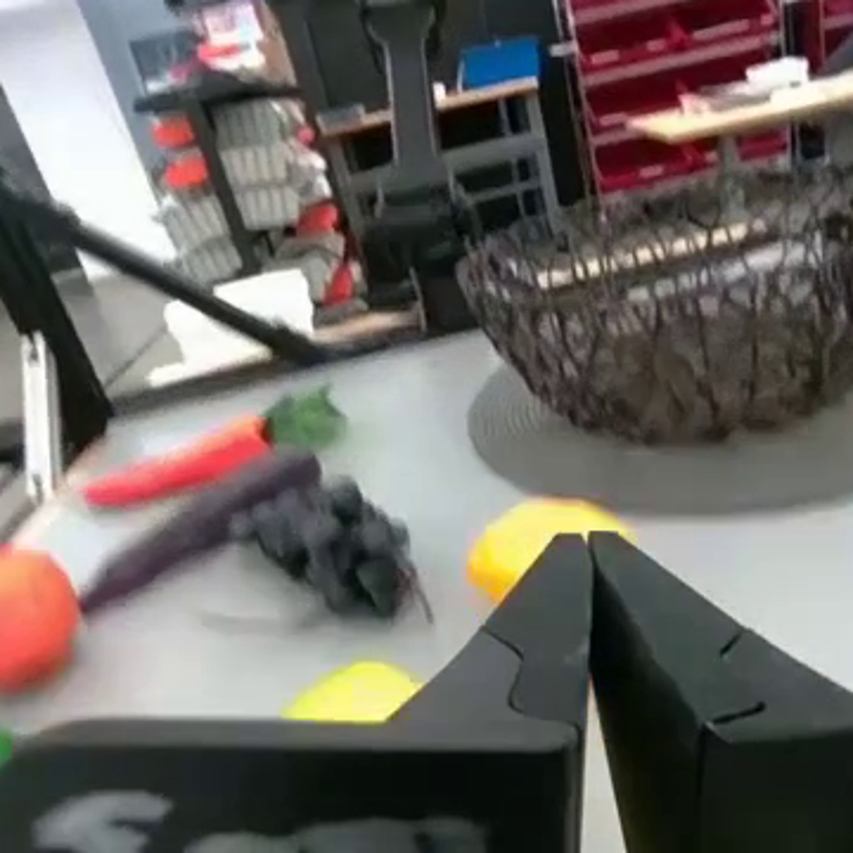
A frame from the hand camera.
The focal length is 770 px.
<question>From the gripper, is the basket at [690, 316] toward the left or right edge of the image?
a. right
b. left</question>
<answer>a</answer>
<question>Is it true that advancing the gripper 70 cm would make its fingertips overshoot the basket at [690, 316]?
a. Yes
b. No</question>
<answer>a</answer>
